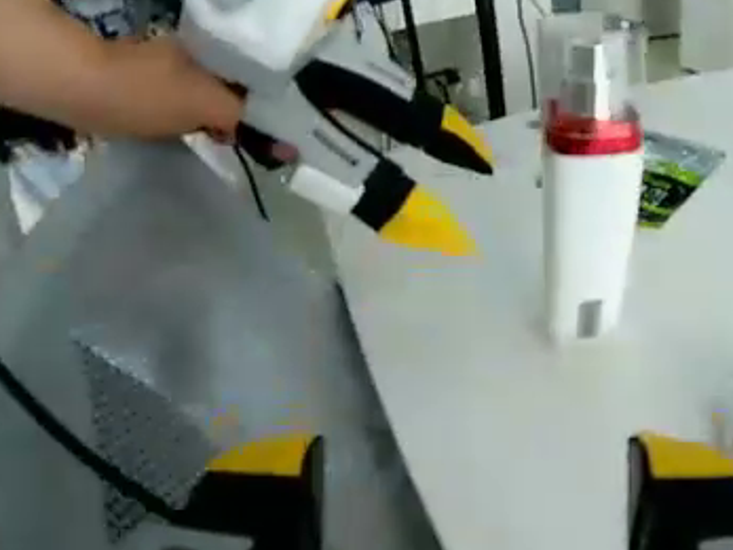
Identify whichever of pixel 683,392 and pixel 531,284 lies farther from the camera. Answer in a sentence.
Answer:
As for pixel 683,392 and pixel 531,284, the farther away is pixel 531,284.
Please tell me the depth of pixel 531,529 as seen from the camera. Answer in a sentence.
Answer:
Relative to the camera, pixel 531,529 sits at a depth of 156 millimetres.
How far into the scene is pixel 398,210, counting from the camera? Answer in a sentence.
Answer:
Along the camera's viewing axis, pixel 398,210 is 206 millimetres out.
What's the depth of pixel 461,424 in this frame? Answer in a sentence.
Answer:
Pixel 461,424 sits 205 millimetres from the camera.
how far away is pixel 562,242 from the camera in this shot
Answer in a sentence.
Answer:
From where the picture was taken, pixel 562,242 is about 175 millimetres away.
